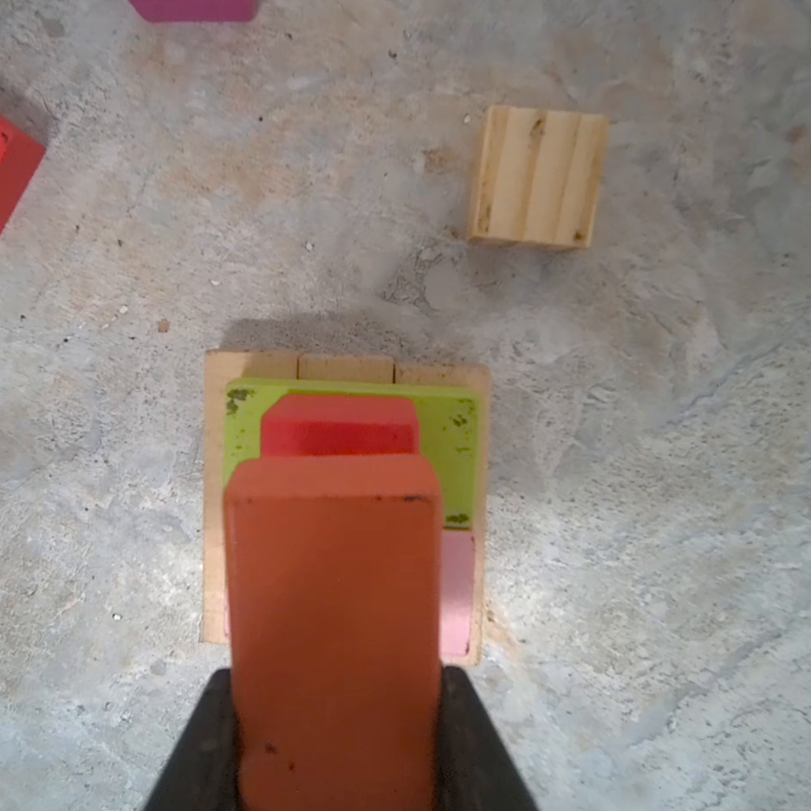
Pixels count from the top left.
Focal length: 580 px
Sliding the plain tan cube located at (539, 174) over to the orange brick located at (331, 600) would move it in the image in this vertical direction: down.
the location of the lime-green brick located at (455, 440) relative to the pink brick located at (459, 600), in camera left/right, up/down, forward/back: 0 centimetres left, 4 centimetres up and 0 centimetres back
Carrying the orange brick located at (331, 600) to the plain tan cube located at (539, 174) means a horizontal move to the right in the frame.
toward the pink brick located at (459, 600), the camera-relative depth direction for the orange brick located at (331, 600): farther
